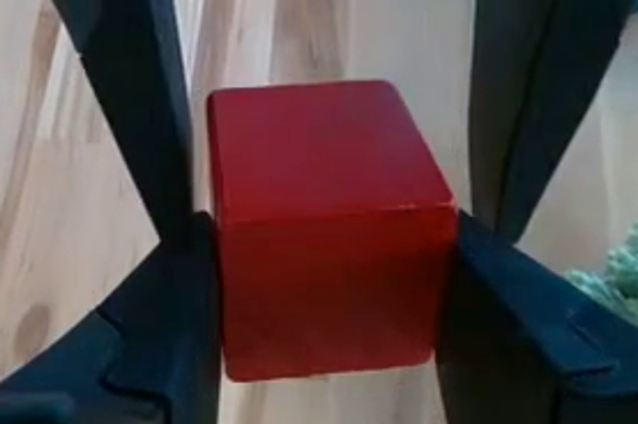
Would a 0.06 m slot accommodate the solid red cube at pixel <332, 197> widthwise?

yes

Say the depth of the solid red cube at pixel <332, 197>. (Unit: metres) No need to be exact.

0.09 m

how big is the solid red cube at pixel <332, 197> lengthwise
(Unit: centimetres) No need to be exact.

4 cm

